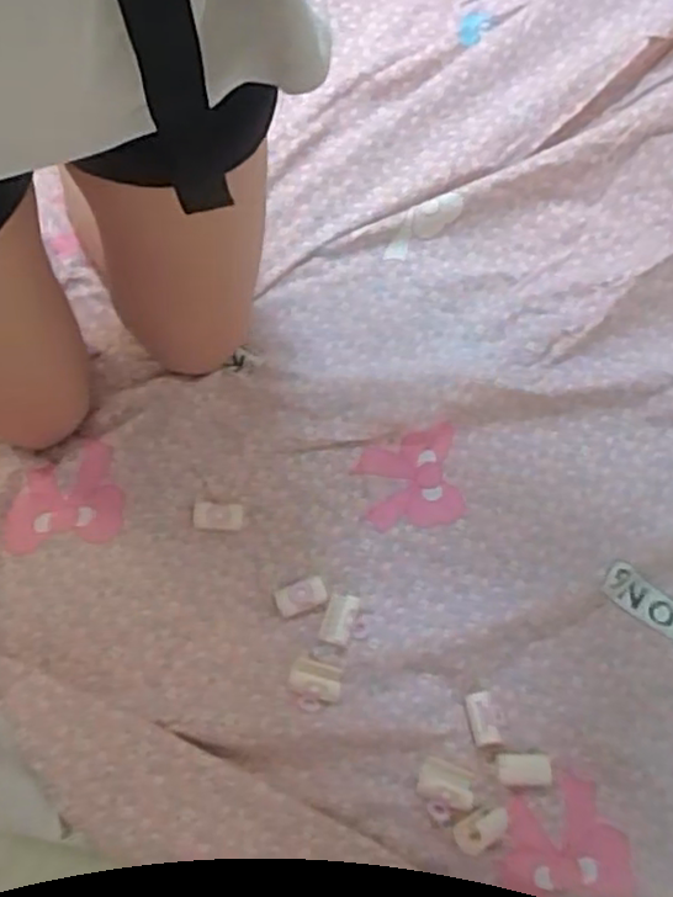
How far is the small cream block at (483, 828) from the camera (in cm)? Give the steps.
Edge pixels: (456, 843), (507, 811)
True span ~ 5.1 cm
Span in the image = sqrt((507 - 456)**2 + (843 - 811)**2) = 60 px
Focal length ~ 790 px
Depth = focal length * true span / span in the image = 790 * 5.1 / 60 = 67.1 cm
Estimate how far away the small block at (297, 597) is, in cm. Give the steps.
Edge pixels: (275, 606), (326, 588)
True span ~ 4.9 cm
Span in the image = sqrt((326 - 275)**2 + (606 - 588)**2) = 54 px
Depth = focal length * true span / span in the image = 790 * 4.9 / 54 = 71.7 cm
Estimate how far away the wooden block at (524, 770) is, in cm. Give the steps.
Edge pixels: (496, 770), (552, 770)
True span ~ 4.9 cm
Span in the image = 552 - 496 = 56 px
Depth = focal length * true span / span in the image = 790 * 4.9 / 56 = 69.1 cm
